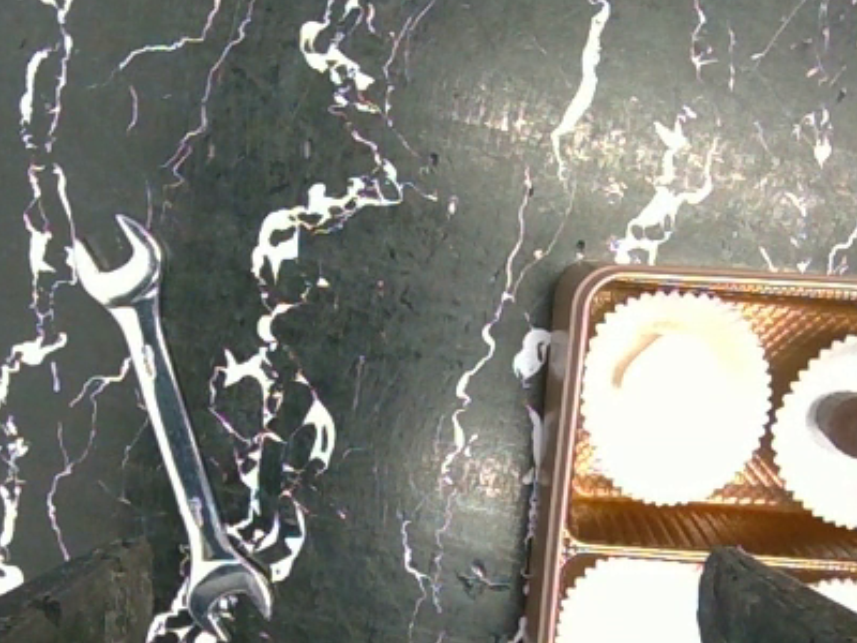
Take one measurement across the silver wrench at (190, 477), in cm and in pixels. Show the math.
Physical size: about 13.9 cm
Opposite edges: (120, 266), (230, 596)
Apparent size = sqrt((230 - 120)^2 + (596 - 266)^2) = 348 px
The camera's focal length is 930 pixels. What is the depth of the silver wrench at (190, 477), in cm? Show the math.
Distance from the camera = focal length * physical size / apparent size = 930 * 13.9 / 348 = 37.1 cm
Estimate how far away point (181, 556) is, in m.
0.38
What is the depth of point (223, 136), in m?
0.34
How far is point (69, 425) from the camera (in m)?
0.37
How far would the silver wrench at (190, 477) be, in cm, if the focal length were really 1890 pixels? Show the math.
Distance from the camera = focal length * physical size / apparent size = 1890 * 13.9 / 348 = 75.5 cm
